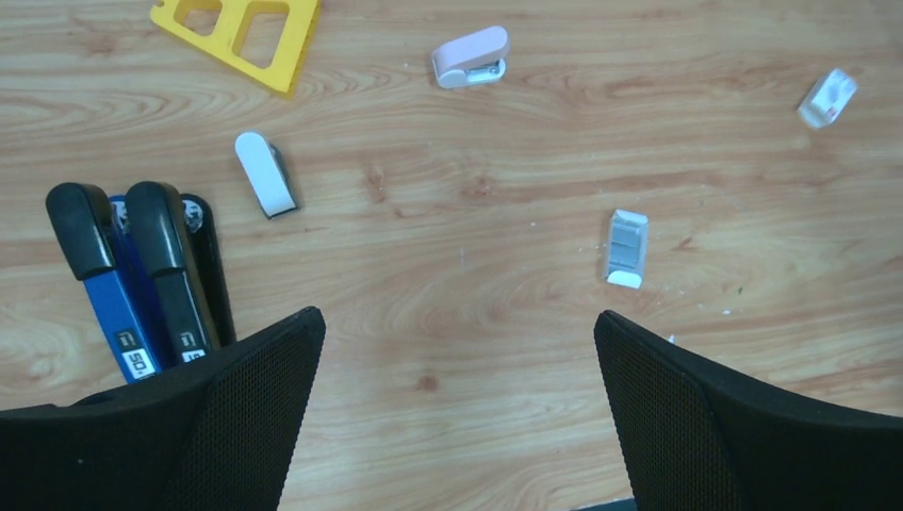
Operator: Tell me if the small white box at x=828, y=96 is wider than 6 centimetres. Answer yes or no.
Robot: No.
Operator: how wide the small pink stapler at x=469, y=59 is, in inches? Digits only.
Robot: 1.7
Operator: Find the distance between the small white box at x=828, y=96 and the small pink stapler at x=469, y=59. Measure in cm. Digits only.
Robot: 36.4
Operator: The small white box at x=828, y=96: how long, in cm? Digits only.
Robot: 6.1
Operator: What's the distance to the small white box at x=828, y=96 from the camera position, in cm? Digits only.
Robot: 44.9
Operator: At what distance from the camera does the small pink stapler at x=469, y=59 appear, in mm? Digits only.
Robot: 381
